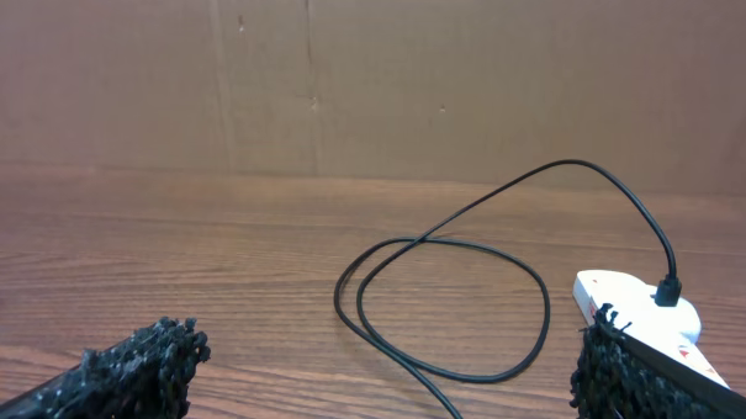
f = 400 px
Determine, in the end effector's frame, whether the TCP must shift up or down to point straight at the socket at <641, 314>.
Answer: down
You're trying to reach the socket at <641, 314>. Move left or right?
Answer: right
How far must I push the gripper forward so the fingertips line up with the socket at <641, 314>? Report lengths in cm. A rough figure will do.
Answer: 15
